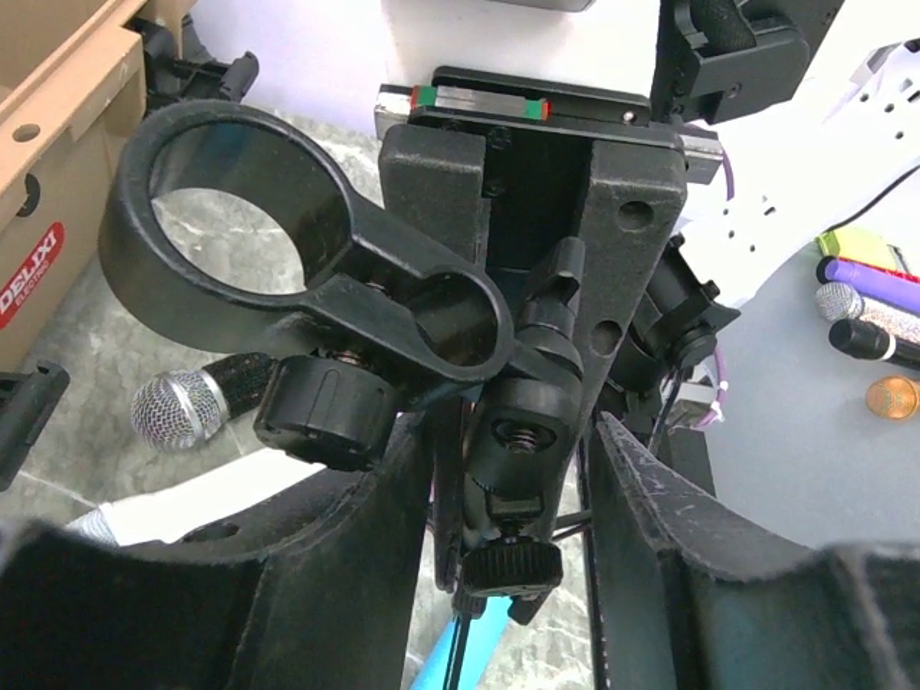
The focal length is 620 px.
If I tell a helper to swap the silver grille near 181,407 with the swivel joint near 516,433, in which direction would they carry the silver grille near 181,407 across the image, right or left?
Right.
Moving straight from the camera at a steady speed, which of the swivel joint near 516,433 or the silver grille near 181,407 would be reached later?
The silver grille.
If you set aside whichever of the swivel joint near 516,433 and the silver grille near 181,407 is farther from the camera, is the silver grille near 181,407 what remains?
No.
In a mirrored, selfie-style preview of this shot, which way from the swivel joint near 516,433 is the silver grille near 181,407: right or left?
Right.
